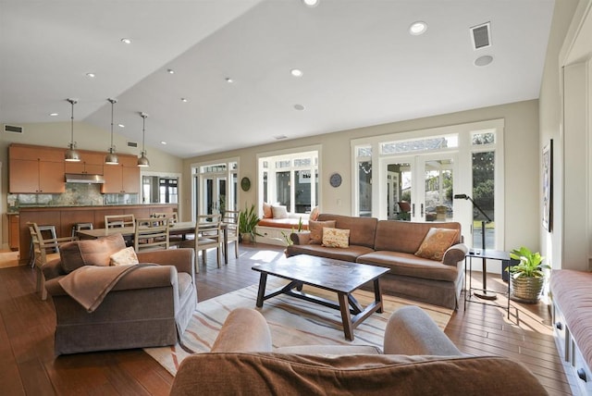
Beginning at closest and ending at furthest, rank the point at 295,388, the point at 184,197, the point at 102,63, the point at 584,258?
the point at 295,388, the point at 584,258, the point at 102,63, the point at 184,197

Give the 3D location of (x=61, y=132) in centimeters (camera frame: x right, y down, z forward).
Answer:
(-614, -171, 728)

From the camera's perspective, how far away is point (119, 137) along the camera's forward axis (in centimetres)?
833

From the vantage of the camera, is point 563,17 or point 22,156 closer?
point 563,17

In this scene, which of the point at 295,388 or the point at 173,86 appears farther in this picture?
the point at 173,86

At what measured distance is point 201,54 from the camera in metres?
3.89

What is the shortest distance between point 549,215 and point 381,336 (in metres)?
2.12

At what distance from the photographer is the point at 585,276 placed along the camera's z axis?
2023 mm

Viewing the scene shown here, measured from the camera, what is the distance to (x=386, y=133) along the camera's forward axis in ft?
17.4

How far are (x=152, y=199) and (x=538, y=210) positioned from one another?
9761 millimetres

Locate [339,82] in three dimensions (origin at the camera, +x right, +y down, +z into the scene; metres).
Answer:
(0.64, -1.73, 4.16)

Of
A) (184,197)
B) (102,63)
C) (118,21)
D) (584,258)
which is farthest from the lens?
(184,197)

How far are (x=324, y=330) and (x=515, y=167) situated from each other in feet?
12.4

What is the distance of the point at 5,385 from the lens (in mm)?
1850

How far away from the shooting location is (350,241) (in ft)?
14.6

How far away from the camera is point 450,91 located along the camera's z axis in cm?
402

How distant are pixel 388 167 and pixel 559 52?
3082 millimetres

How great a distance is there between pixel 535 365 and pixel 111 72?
5.92 metres

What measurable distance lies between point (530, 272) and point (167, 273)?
12.4 feet

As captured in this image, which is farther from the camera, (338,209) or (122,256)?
(338,209)

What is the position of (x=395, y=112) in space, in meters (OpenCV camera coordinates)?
(1.72, -1.48, 4.80)

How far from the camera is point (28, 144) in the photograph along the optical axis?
22.2 feet

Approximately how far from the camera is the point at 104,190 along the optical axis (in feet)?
26.0
